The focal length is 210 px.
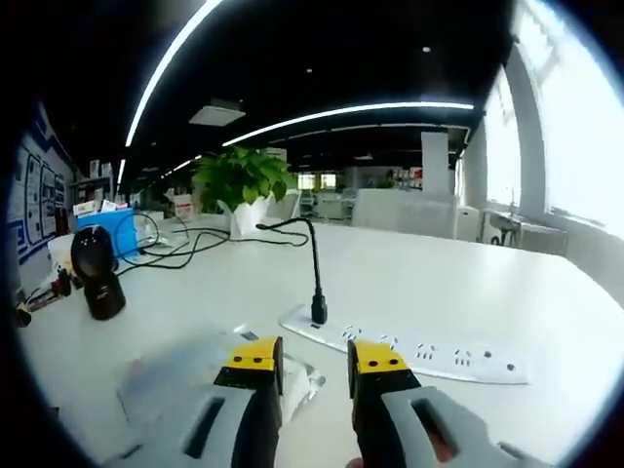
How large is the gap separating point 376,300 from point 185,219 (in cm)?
118.5

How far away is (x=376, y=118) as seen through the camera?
13.092 feet

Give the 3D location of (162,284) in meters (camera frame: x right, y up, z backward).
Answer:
(-0.308, -0.084, -0.296)

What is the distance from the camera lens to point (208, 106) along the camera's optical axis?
2597 millimetres

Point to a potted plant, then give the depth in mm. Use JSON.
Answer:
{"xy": [237, 185], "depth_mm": 587}

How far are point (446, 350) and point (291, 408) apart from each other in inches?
6.31

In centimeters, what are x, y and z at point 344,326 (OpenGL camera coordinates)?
(2.3, -10.0, -22.6)

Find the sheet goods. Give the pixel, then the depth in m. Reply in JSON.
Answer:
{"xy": [200, 376], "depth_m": 0.126}

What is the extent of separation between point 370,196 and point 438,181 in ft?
14.658

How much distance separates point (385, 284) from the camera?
12.90 inches

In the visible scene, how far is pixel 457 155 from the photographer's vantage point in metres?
4.650

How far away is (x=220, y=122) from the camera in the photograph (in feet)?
11.089

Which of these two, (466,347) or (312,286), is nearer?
(466,347)

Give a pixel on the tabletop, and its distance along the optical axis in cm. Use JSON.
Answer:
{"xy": [409, 292], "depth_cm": 29.4}

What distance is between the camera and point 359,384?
0.212ft

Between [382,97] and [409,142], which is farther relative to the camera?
[409,142]

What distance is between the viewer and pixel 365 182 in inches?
215.38

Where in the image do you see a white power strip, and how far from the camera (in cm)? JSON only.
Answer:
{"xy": [409, 353], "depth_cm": 17.2}

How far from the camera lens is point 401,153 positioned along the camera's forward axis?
508.4 cm

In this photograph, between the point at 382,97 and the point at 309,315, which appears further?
the point at 382,97

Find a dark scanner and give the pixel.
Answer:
(96, 272)

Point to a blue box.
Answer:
(120, 221)

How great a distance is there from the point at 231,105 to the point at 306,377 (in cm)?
414.6
